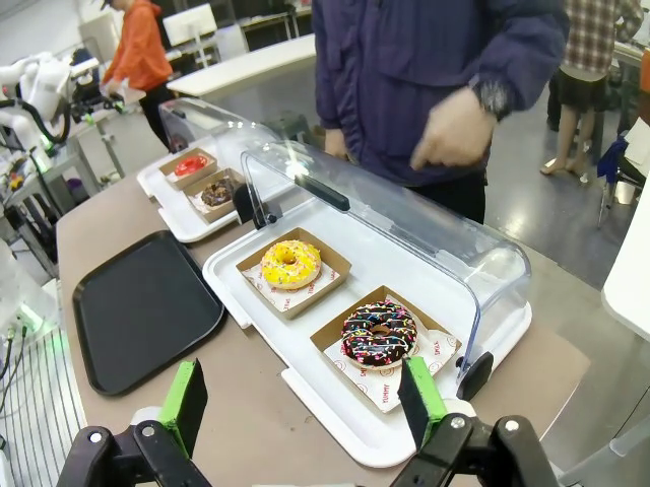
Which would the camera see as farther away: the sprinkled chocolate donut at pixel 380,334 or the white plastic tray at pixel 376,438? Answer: The sprinkled chocolate donut.
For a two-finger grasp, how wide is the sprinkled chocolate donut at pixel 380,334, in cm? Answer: ~9.1 cm.
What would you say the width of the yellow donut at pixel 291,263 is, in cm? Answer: ~8.9 cm.
